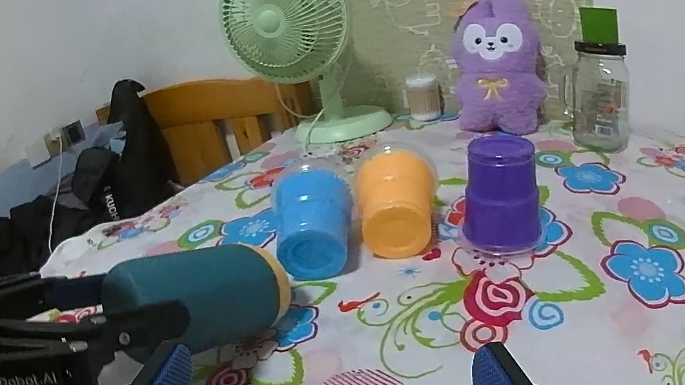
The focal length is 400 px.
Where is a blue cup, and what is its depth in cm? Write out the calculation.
Position in the image: (310, 197)
Edges: (277, 222), (351, 216)
Size in the image = √((351 − 277)² + (222 − 216)²) = 74 px
Real size ≈ 5.8 cm
Depth = focal length × real size ÷ size in the image = 400 × 5.8 ÷ 74 = 31.4 cm
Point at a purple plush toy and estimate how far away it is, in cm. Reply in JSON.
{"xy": [497, 89], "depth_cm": 50.4}
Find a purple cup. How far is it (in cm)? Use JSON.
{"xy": [501, 215], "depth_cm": 27.6}
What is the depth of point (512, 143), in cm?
27.8
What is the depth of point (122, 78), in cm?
115.2
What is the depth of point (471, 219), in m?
0.296
